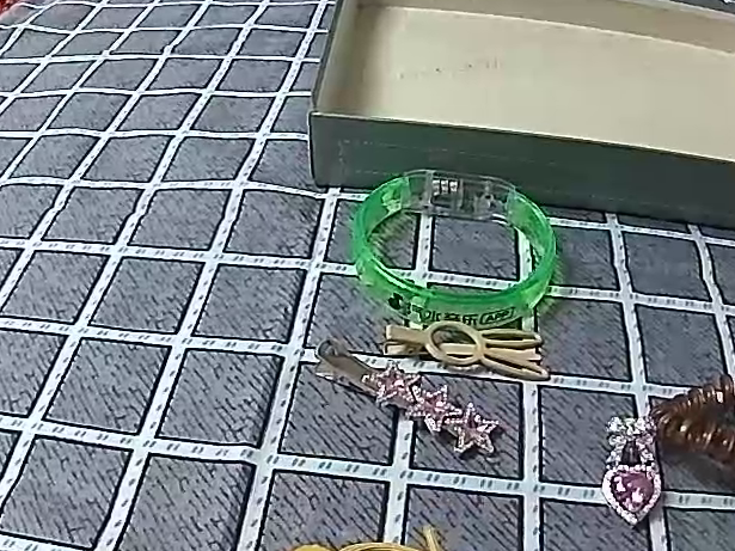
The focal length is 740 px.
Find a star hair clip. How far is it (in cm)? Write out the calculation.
Position in the image: (426, 403)
Edge pixels: (324, 345), (494, 445)
Span in the image = √((494 − 324)² + (445 − 345)²) = 197 px
Real span ≈ 6.5 cm
Depth = focal length × real span / span in the image = 740 × 6.5 / 197 = 24.4 cm
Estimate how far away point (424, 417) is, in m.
0.224
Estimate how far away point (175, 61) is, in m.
0.397
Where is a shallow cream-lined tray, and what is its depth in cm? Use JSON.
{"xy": [592, 96], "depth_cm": 35.6}
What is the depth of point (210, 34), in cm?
42.0
